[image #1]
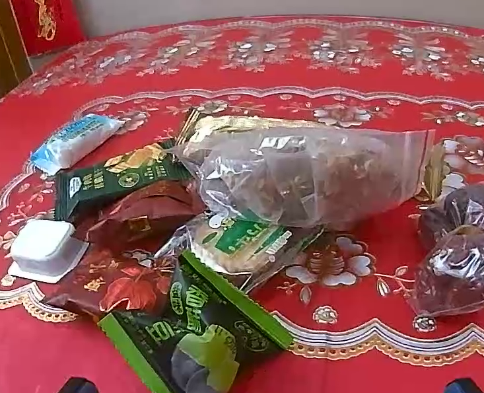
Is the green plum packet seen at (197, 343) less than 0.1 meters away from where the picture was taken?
No.

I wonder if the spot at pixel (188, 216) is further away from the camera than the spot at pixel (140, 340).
Yes.

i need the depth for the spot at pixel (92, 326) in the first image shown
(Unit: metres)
0.196 meters.

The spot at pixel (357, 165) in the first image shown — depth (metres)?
0.175 meters.

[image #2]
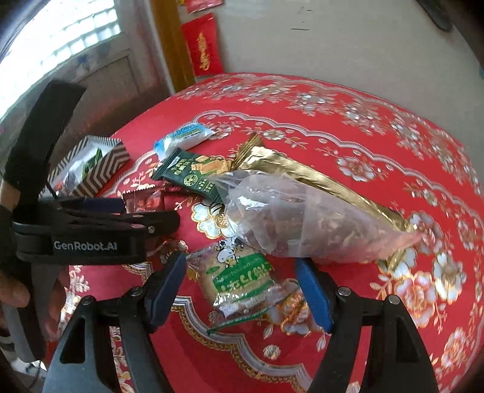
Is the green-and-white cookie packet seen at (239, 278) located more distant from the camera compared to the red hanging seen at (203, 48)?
No.

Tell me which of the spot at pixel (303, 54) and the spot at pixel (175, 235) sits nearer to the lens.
The spot at pixel (175, 235).

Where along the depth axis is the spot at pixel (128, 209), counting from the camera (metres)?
0.162 meters.

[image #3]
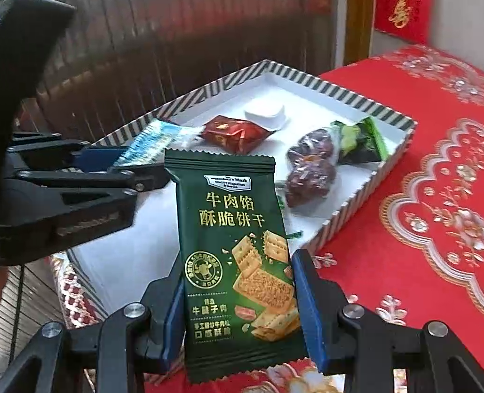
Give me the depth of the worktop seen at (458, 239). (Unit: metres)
0.199 meters.

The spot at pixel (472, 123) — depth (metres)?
0.307 meters.

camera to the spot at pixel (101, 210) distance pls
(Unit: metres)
0.115 meters.

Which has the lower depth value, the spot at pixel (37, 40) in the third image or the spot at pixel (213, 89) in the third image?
The spot at pixel (37, 40) in the third image.

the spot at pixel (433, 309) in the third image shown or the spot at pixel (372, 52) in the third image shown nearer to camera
The spot at pixel (433, 309) in the third image shown.

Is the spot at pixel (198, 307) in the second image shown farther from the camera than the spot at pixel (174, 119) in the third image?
No.

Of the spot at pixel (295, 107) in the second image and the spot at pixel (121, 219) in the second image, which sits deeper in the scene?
The spot at pixel (295, 107) in the second image.

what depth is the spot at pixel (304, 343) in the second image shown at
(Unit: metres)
0.095 meters.

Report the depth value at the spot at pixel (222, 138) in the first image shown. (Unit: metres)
0.234 meters.

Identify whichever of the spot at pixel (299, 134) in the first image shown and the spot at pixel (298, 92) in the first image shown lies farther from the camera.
The spot at pixel (298, 92) in the first image shown.

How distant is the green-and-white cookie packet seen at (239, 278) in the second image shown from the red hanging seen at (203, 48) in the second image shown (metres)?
0.737 meters.

